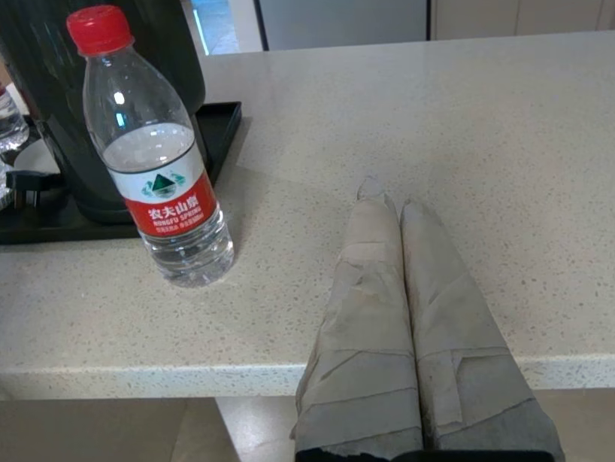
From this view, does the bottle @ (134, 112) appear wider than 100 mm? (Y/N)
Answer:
N
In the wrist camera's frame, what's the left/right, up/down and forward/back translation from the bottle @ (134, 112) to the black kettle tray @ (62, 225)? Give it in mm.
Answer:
left: 148, down: 62, forward: 170
